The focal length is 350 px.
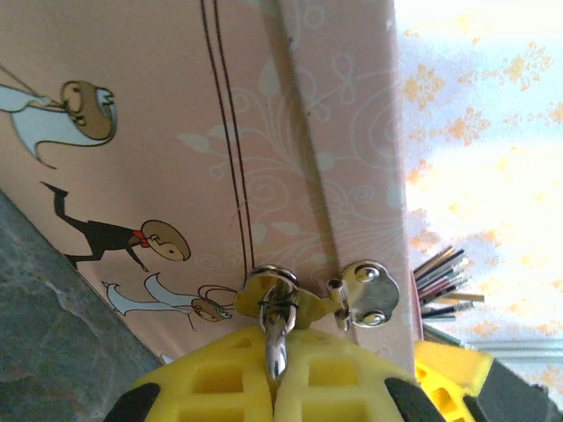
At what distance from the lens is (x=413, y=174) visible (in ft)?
1.765

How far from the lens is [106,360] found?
0.326 ft

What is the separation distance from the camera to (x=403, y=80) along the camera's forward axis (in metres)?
0.450

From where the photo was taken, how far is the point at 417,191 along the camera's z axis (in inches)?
21.90

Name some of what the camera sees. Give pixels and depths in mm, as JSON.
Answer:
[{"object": "padlock", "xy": [275, 330], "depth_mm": 73}, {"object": "round latch", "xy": [368, 294], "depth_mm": 81}]

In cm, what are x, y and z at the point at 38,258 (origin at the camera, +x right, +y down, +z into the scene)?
(-5.8, 1.1, 8.3)

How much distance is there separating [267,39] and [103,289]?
0.080m

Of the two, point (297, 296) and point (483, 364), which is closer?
point (297, 296)

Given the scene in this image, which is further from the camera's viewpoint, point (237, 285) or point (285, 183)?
point (237, 285)

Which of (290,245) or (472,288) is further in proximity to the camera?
(472,288)

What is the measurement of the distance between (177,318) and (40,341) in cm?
3.3

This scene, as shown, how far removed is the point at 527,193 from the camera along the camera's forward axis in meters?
0.534

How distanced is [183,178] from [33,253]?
0.046 m

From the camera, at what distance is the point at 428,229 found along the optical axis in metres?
0.604

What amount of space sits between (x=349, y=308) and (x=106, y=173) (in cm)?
6.3

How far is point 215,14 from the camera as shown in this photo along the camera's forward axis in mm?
50

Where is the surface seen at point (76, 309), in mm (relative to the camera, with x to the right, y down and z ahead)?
(-54, 26, 92)

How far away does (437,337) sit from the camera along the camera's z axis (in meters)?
0.390
